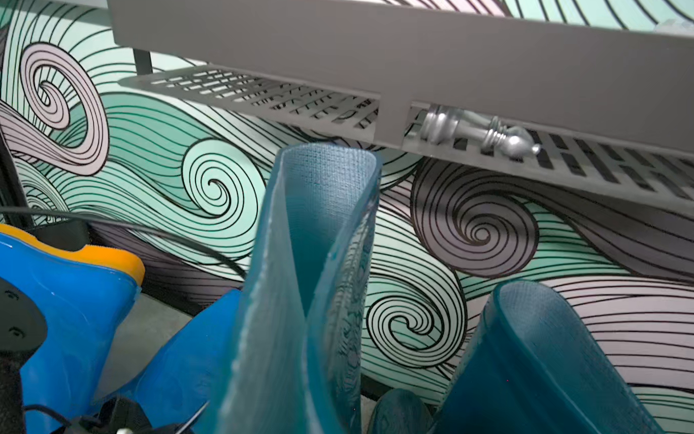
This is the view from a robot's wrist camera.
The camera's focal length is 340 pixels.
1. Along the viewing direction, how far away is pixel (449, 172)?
34.9 centimeters
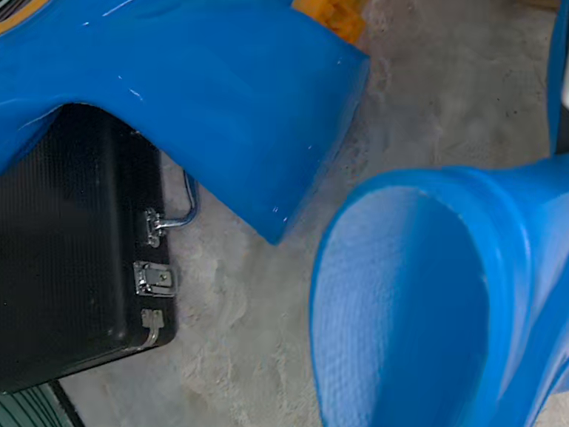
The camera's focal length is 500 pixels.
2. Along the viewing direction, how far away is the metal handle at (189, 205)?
52.3 centimeters
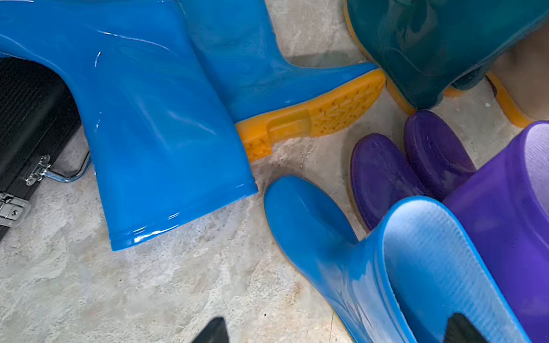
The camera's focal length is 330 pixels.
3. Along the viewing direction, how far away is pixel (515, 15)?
26.1 centimeters
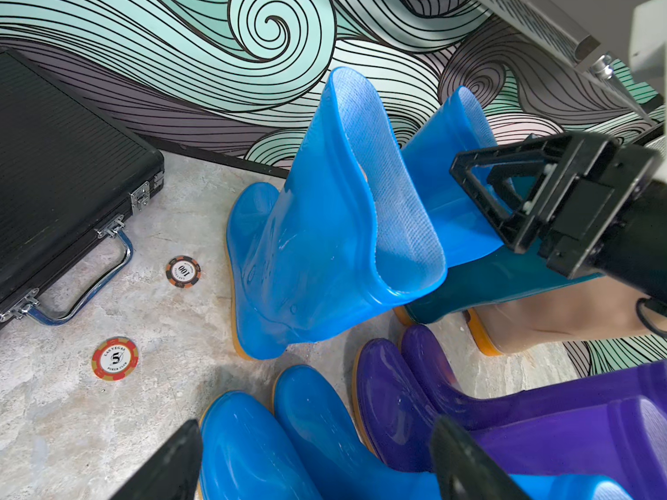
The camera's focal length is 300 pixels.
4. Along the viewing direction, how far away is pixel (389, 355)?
39.5 centimeters
